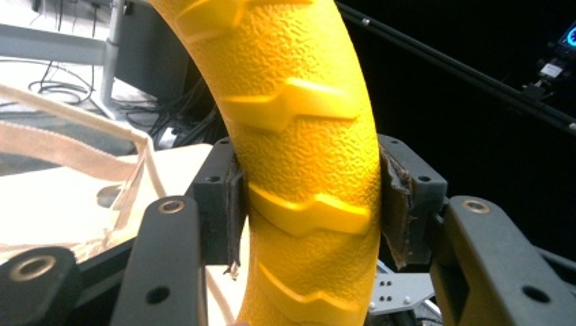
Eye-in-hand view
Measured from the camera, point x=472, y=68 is 95.2 centimeters away.
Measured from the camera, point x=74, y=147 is 24.5 centimeters away.
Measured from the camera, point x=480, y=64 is 95.1 centimeters away.
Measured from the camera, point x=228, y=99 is 8.2 centimeters away.
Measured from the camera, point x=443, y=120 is 104.1 centimeters away.
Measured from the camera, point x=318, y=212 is 8.0 centimeters away.
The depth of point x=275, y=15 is 7.2 centimeters.
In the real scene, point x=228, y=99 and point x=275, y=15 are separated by 2.5 centimeters, point to point.
